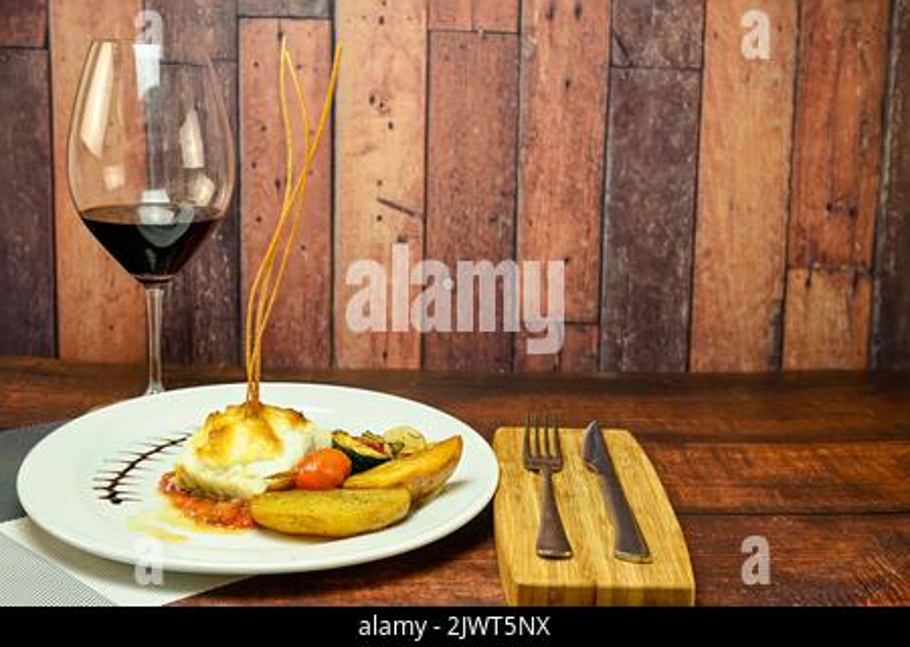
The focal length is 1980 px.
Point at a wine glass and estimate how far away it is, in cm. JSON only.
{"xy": [148, 164], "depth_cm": 127.8}
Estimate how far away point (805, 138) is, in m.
1.646
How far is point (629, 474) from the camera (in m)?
1.224
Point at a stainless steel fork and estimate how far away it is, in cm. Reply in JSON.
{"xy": [547, 468], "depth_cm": 121.5}
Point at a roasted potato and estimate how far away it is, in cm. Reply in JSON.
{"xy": [330, 510], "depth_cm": 110.1}
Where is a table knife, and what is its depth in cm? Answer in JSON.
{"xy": [615, 500], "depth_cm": 116.4}
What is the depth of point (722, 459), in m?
1.330
